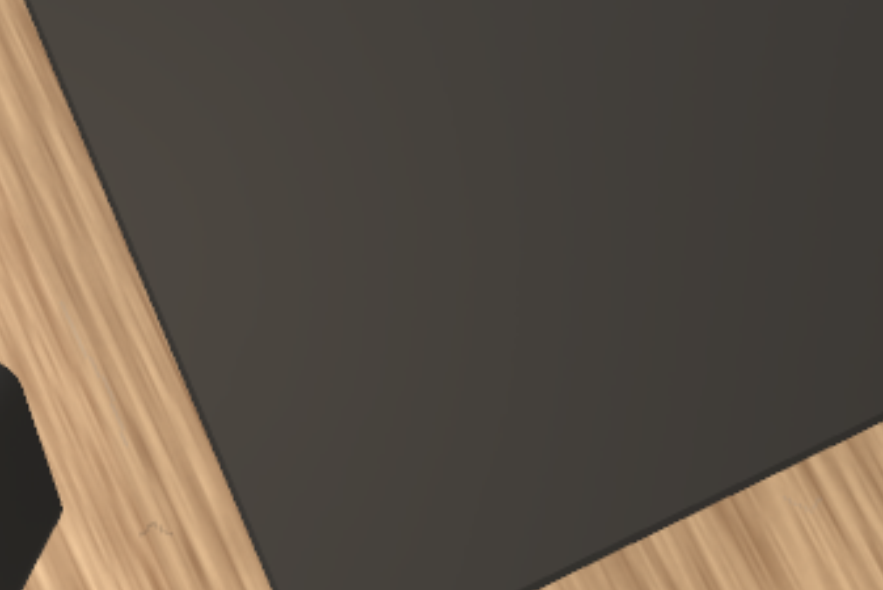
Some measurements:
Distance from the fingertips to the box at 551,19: 36mm.
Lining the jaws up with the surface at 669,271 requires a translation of 4mm right and 12mm up.
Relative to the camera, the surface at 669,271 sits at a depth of 102mm.
